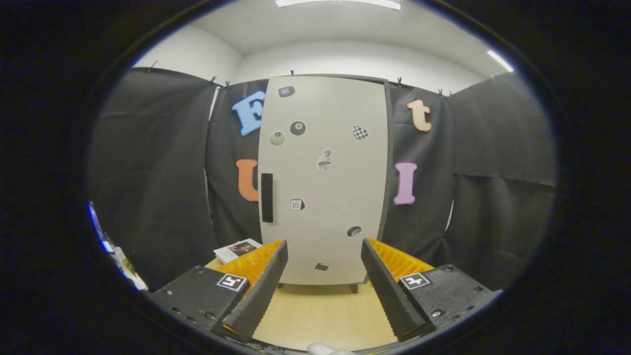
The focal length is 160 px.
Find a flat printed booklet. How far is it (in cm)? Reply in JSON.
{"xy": [238, 249], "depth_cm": 70.6}
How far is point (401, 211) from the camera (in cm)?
99.2
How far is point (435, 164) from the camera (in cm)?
93.5
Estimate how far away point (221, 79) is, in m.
0.920
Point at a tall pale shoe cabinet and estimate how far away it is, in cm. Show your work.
Location: (326, 196)
Edges: (257, 178), (387, 181)
Apparent size = sqrt((387 - 257)^2 + (181 - 178)^2) = 130 px
Real size ≈ 37.2 cm
Distance from the camera = focal length * real size / apparent size = 160 * 37.2 / 130 = 45.8 cm
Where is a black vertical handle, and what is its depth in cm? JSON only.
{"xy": [266, 197], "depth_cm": 44.6}
